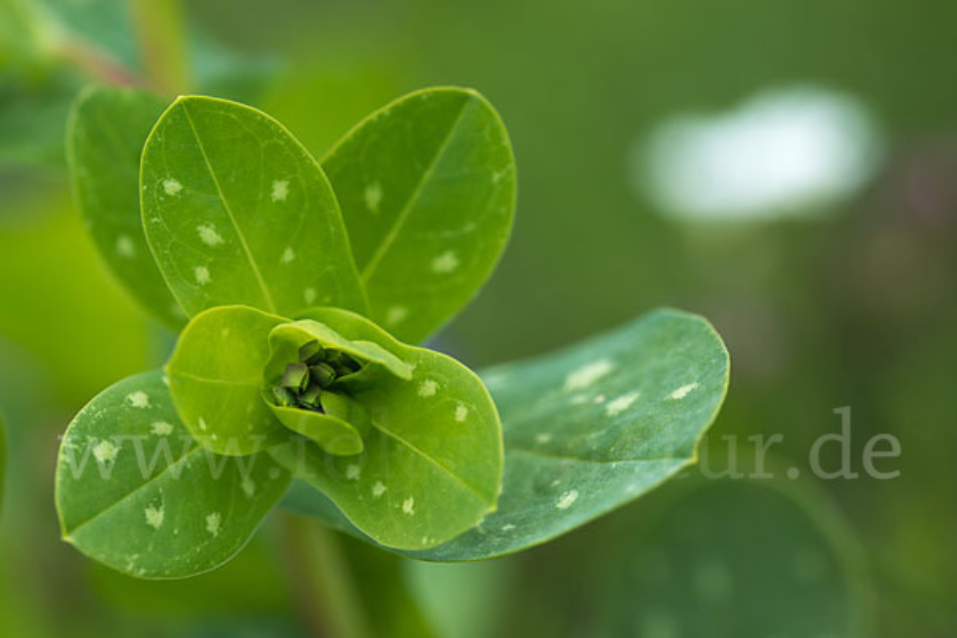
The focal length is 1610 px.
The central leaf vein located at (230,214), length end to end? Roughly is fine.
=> around 3 cm
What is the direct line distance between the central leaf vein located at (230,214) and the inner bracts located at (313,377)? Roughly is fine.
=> around 2 cm
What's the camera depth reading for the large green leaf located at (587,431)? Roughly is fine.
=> around 19 cm
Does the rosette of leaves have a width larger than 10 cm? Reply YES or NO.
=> NO
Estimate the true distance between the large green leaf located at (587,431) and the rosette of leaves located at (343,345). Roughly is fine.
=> around 3 cm
